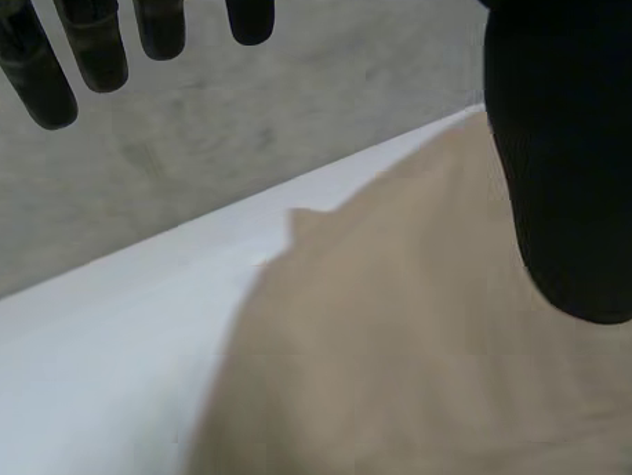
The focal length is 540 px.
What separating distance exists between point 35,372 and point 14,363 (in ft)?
0.13

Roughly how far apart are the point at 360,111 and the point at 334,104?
0.05 meters

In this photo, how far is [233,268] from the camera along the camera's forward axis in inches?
20.13

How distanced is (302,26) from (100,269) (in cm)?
44.3

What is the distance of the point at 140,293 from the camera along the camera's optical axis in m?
0.51

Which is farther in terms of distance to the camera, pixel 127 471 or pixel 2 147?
pixel 2 147

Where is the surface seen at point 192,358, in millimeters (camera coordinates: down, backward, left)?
(84, -371, 86)

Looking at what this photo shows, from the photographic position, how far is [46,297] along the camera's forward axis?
58.0cm

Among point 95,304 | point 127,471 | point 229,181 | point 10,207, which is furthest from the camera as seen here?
point 229,181

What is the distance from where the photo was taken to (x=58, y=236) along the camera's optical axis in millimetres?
645

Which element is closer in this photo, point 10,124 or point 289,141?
point 10,124

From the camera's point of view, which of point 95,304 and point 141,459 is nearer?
point 141,459

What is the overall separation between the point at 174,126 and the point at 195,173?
6.8cm

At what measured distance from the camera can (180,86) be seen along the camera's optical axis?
697mm

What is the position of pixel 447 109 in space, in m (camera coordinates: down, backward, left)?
(-0.220, -0.961, -0.225)

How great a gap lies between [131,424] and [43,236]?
40.7 cm

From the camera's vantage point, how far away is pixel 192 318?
43.1cm

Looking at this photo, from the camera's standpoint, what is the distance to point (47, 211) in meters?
0.63

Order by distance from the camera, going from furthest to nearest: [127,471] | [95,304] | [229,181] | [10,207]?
[229,181]
[10,207]
[95,304]
[127,471]

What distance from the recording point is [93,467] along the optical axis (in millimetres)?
285

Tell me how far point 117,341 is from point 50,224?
0.29 metres

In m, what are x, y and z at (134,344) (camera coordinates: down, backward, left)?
(0.084, -0.412, 0.142)

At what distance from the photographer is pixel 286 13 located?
0.76 metres
